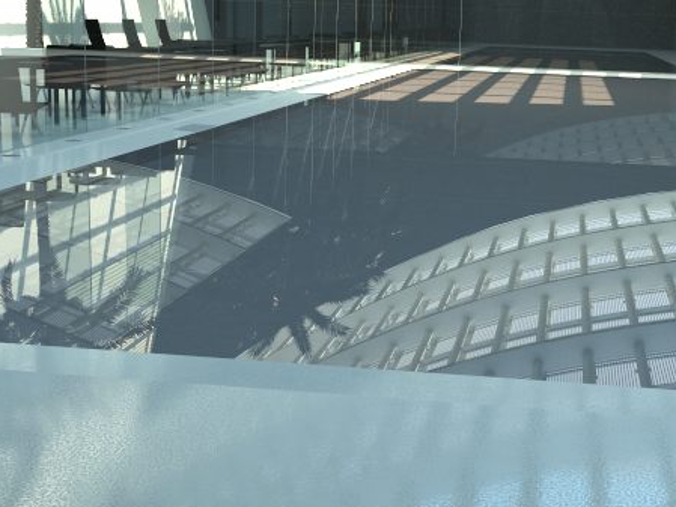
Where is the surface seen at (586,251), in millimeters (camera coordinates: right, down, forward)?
(1698, -7, 8966)

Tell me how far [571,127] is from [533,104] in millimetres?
5099

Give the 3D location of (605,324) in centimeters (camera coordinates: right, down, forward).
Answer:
(140, 37, 680)

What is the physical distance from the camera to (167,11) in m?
18.8

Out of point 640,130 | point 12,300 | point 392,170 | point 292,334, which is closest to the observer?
point 292,334

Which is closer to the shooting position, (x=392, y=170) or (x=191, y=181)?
(x=191, y=181)

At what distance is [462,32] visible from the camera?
136 ft

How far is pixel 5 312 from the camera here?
264 inches

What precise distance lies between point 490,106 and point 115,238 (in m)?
15.7

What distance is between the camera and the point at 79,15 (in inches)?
611

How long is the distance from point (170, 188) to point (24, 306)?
15.6ft

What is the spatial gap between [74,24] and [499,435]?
459 inches

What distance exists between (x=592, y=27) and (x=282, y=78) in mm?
17074

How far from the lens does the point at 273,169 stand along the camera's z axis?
1321 cm

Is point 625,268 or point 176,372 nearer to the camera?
point 176,372

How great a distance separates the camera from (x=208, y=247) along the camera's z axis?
28.6 feet

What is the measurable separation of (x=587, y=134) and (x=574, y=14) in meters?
23.2

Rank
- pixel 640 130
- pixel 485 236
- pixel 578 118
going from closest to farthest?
pixel 485 236 → pixel 640 130 → pixel 578 118

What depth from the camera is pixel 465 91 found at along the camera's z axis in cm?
2855

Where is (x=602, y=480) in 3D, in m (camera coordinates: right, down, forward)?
(0.88, 0.75, 4.29)

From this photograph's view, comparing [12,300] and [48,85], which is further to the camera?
[48,85]

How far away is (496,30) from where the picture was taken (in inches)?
1620

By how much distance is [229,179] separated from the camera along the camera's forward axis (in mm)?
12270
